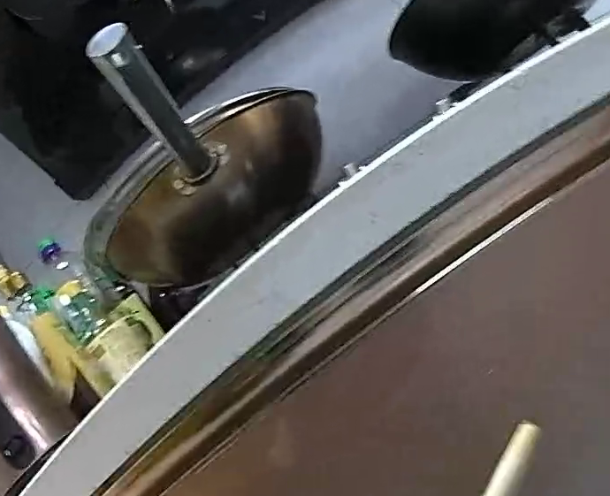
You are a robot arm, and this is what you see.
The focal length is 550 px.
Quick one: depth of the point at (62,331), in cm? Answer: It's roughly 64.9 cm from the lens.
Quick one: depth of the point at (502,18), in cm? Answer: It's roughly 55.0 cm from the lens.
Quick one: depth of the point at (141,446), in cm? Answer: It's roughly 37.1 cm from the lens.
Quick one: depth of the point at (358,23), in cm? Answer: It's roughly 91.8 cm from the lens.
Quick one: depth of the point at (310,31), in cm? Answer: It's roughly 93.3 cm from the lens.
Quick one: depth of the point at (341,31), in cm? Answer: It's roughly 92.3 cm from the lens.
